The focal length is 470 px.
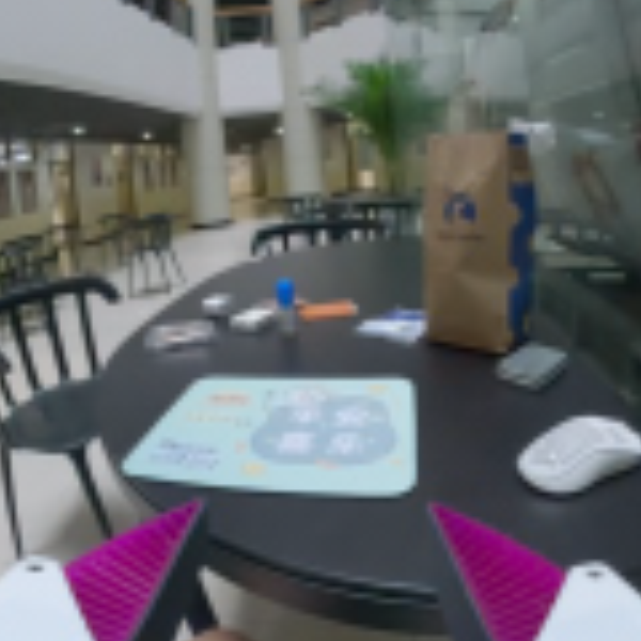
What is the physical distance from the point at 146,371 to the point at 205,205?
7.63 meters

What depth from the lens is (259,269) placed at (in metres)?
1.28

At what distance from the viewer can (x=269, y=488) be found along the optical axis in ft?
1.17

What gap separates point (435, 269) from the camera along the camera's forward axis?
61.4 cm

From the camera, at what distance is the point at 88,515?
4.804 feet

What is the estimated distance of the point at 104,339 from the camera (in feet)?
11.06

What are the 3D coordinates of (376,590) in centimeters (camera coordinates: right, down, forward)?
(3.5, 16.6, 25.4)

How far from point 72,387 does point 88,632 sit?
1.42m

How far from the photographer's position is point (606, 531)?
262 millimetres

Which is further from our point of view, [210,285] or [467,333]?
[210,285]

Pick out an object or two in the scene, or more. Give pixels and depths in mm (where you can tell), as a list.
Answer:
- brown paper bag (472, 243): 566 mm
- pale green mouse mat (275, 435): 441 mm
- round black table (424, 536)
- white mouse (579, 451): 326 mm

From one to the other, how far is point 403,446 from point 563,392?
211 mm

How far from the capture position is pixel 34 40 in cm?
331.8

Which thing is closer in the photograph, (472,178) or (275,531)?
(275,531)

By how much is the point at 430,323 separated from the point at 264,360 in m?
0.24

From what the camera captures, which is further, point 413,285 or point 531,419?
point 413,285

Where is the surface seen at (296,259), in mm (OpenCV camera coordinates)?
(-73, -188, 1417)

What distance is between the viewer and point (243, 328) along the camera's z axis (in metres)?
0.77
